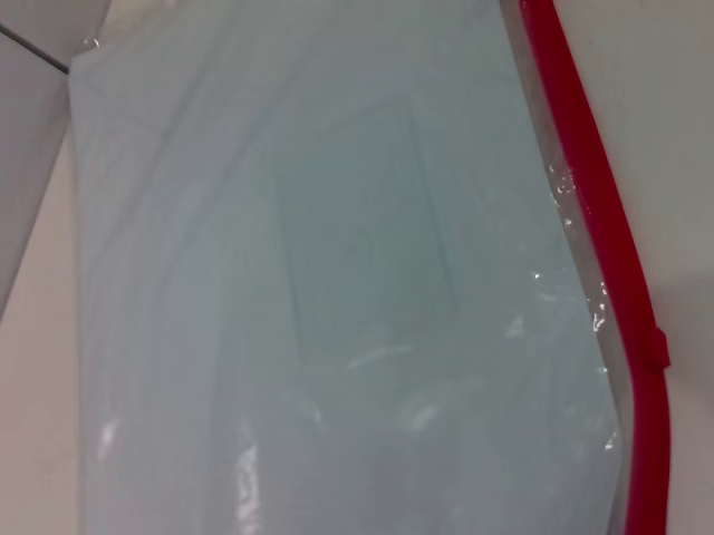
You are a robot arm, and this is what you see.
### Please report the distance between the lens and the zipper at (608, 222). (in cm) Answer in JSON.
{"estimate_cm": 22.5}

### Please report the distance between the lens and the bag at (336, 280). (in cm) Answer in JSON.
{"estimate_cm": 26.8}

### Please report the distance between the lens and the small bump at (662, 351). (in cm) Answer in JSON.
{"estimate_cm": 20.6}

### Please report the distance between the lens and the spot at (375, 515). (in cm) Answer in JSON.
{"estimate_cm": 23.4}

